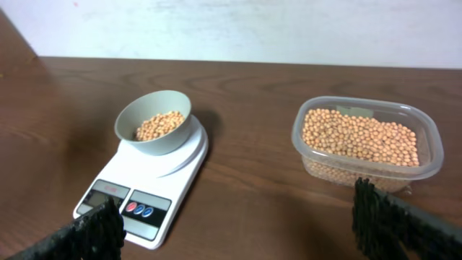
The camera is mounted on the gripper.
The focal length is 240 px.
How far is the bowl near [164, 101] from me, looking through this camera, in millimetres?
It's 409 mm away.
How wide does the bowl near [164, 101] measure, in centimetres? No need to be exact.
Probably around 12 cm.
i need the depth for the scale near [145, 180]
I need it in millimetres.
352 mm, roughly.
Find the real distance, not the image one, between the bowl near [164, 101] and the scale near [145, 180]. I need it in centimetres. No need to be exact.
That's roughly 14 cm.
